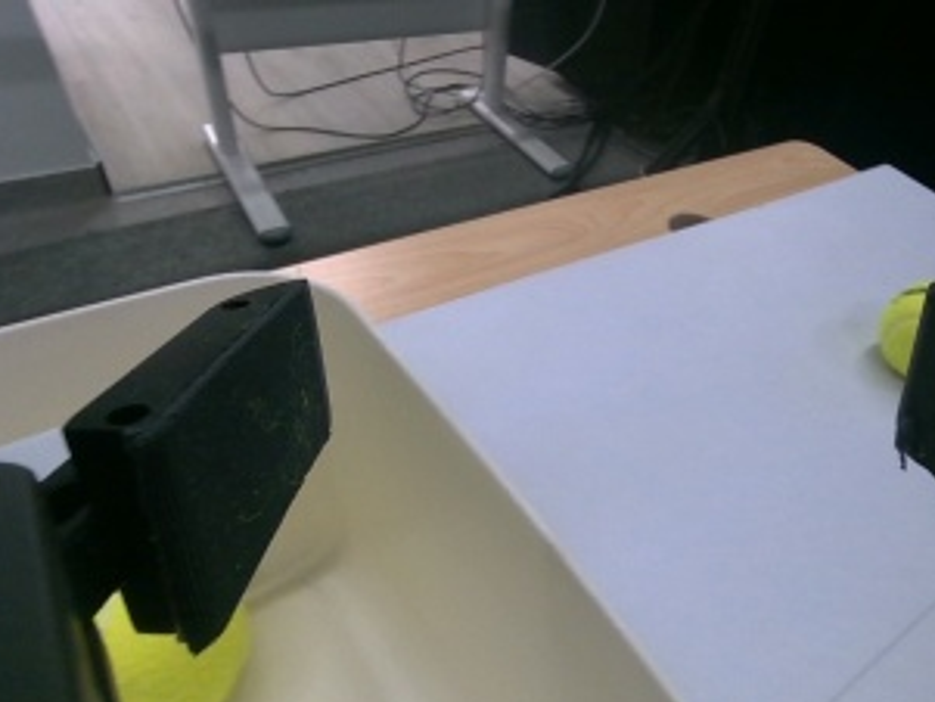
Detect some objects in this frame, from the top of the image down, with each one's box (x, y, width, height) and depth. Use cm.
black cable: [401, 68, 80, 47]; 214.1 cm
yellow tennis ball: [879, 283, 50, 93]; 41.9 cm

